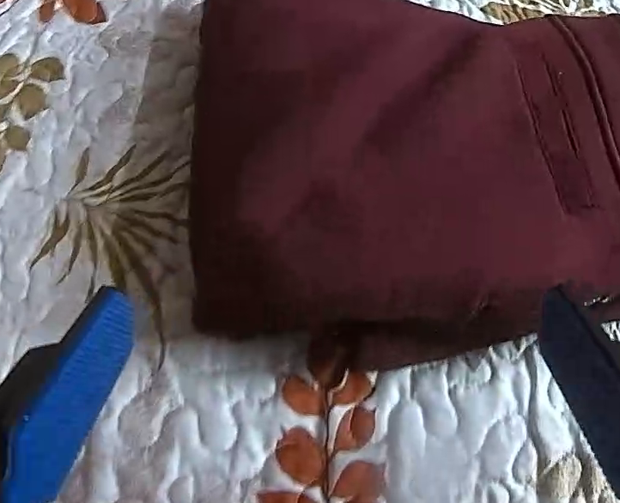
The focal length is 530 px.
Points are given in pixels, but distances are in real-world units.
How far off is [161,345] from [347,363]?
86 millimetres

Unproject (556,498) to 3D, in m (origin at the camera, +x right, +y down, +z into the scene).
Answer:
(0.115, 0.126, 0.218)

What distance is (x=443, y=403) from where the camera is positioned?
242mm

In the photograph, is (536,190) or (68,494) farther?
(536,190)

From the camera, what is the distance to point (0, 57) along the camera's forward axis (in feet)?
0.951

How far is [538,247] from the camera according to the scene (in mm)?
211

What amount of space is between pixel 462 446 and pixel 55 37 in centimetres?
34.1

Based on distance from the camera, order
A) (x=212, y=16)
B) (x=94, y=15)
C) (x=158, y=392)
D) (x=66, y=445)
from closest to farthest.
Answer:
(x=66, y=445)
(x=158, y=392)
(x=212, y=16)
(x=94, y=15)

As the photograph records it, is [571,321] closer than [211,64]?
Yes

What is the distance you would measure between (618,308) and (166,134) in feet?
0.830

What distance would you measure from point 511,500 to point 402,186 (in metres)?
0.158

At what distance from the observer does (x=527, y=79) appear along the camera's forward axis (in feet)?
0.864

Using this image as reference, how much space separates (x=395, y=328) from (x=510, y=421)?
0.292 ft

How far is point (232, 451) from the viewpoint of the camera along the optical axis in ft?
0.726

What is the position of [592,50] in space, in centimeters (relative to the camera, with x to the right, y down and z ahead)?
(17.3, -11.7, 27.3)

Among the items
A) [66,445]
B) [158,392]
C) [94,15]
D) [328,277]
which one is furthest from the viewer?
[94,15]

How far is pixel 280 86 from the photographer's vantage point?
236 mm

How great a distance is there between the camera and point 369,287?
0.192 metres

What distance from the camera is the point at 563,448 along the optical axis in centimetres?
23.1

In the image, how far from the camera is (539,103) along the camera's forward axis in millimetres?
257

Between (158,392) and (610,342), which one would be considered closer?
(610,342)

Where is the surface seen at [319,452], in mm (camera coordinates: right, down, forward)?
(3, 91, 226)

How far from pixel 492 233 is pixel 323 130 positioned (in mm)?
86
